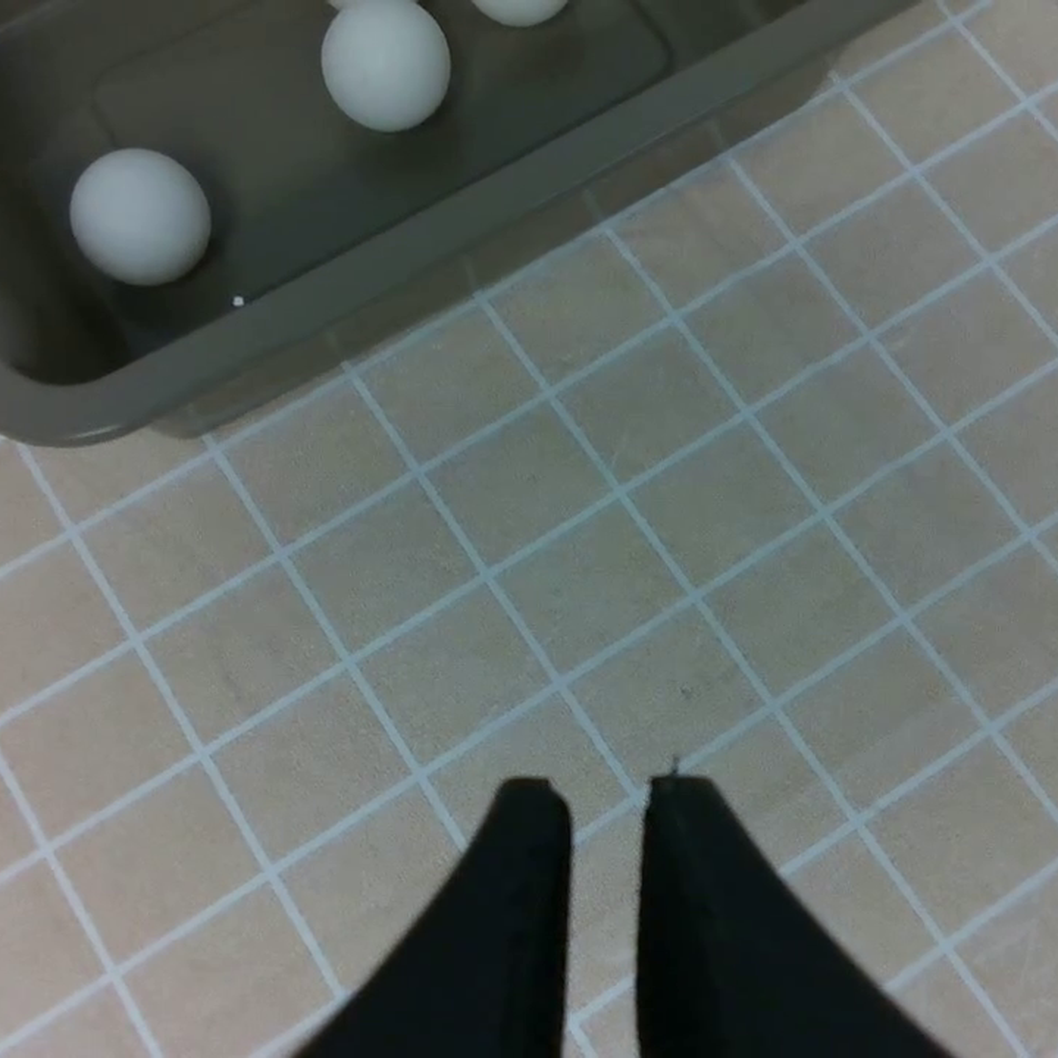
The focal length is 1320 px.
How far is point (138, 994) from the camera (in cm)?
35.6
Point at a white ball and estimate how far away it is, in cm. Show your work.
Position in the image: (137, 203)
Opposite edges: (71, 216), (209, 216)
Size in the image = 209 - 71 = 138 px
Physical size ≈ 3.9 cm
Distance from the camera = focal length · physical size / size in the image = 1320 · 3.9 / 138 = 37.3 cm
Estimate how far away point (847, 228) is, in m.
0.434
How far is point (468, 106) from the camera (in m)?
0.445
